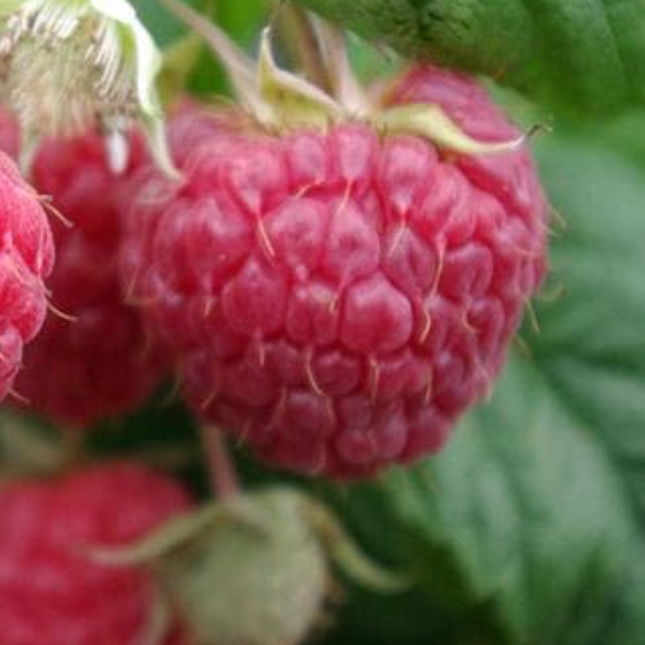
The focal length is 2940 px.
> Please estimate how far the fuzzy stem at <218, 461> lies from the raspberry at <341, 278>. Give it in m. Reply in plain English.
From the fuzzy stem at <218, 461> to the raspberry at <341, 278> it is 0.03 m.
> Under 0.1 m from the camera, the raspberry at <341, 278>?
nope
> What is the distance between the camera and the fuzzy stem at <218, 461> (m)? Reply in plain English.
The fuzzy stem at <218, 461> appears at a camera distance of 0.17 m.
